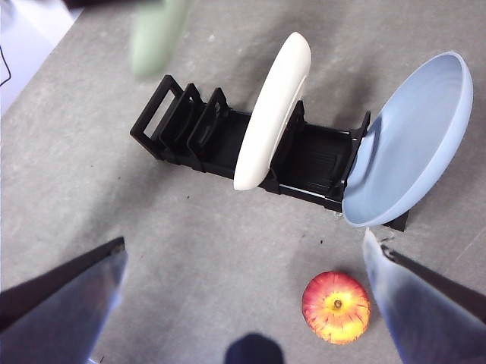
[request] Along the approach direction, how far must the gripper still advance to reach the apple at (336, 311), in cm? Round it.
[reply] About 16 centimeters along the axis.
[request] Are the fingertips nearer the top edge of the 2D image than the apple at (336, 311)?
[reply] Yes.
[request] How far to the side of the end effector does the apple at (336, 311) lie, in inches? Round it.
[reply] 3 inches to the right, more or less.
